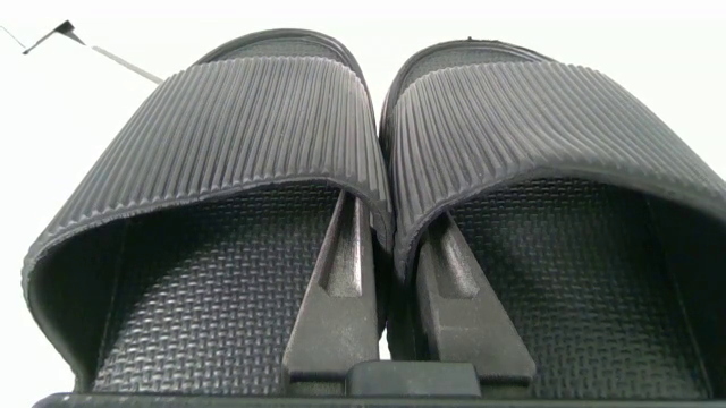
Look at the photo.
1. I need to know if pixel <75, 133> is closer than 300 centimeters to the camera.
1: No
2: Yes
2
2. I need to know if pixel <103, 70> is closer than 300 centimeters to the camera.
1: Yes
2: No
1
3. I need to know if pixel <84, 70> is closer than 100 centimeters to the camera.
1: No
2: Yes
1
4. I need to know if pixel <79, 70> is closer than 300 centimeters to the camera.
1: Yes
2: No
1
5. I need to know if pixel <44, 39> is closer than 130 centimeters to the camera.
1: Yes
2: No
2
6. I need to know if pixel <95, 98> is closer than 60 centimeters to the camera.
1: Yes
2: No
2
